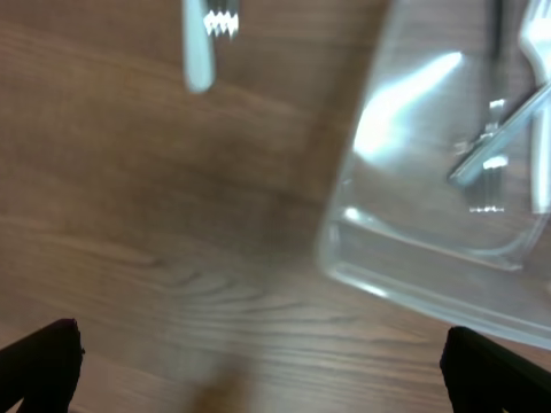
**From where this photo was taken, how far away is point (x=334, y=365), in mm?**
336 mm

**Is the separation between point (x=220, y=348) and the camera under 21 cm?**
No

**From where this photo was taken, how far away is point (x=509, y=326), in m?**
0.314 m

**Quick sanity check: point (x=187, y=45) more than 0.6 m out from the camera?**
No

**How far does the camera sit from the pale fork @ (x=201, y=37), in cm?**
28.3 cm

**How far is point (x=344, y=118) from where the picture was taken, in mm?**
290 mm

